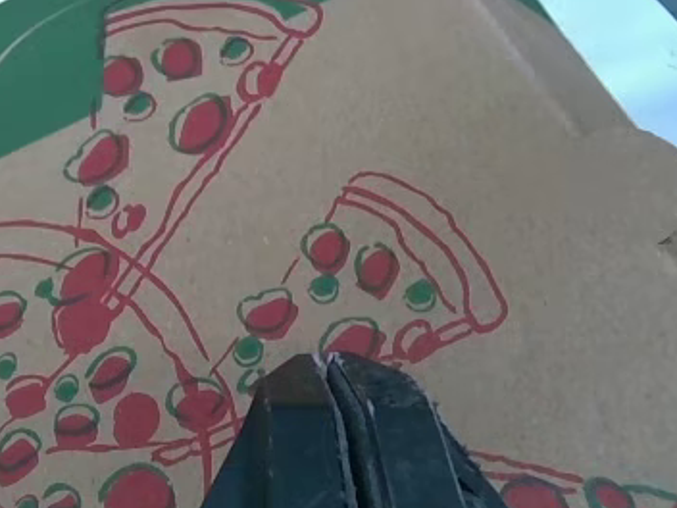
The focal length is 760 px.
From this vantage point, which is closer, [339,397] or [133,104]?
[339,397]

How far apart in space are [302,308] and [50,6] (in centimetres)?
8.9

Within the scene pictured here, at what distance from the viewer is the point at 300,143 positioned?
0.126 m

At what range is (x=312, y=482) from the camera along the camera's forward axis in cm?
6.6

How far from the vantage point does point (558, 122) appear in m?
0.113

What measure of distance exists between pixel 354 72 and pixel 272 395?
2.65 inches

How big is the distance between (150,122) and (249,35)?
24mm

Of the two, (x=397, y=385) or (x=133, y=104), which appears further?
(x=133, y=104)

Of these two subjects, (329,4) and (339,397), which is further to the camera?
(329,4)

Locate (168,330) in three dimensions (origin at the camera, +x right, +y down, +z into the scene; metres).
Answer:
(-0.026, 0.012, 0.113)

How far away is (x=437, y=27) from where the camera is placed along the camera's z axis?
129 millimetres

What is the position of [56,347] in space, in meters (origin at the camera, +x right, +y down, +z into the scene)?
(-0.045, 0.015, 0.115)

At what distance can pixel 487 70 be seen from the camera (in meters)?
0.122

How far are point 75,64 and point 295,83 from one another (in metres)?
0.046

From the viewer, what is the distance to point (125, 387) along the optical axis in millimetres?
109

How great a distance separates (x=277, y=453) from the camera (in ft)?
0.227

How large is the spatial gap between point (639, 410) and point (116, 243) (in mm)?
82

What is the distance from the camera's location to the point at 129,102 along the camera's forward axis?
0.138 metres

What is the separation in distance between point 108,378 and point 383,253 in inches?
1.79

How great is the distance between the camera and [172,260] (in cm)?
12.0

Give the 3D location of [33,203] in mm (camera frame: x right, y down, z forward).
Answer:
(-55, -9, 132)
